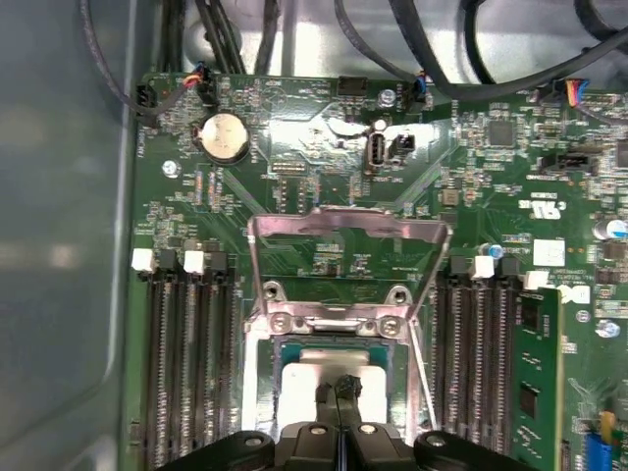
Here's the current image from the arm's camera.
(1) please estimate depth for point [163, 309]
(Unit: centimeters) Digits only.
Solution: 16.7
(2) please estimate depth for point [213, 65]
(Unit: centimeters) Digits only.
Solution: 19.0
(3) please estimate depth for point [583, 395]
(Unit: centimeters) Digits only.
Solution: 17.0
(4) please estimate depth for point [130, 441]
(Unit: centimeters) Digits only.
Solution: 16.6
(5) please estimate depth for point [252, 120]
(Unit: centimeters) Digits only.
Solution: 17.4
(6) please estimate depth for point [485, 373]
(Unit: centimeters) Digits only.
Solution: 16.6
